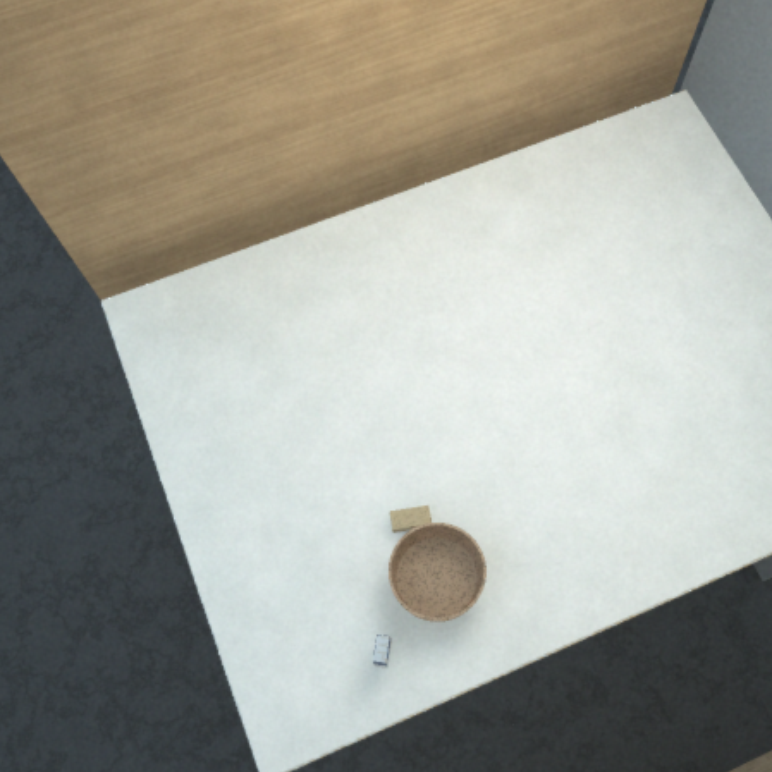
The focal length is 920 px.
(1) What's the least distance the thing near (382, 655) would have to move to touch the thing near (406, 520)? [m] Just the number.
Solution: 0.13
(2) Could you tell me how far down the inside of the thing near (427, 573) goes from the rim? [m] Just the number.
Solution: 0.04
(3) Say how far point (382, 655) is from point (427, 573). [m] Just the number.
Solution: 0.13
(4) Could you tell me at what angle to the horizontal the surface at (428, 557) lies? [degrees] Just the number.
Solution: 0
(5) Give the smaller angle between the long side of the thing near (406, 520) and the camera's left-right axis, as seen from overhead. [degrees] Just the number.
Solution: 9
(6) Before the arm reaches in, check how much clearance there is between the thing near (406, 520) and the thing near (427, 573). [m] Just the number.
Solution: 0.01
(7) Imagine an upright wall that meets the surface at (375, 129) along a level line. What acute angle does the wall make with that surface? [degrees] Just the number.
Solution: 0
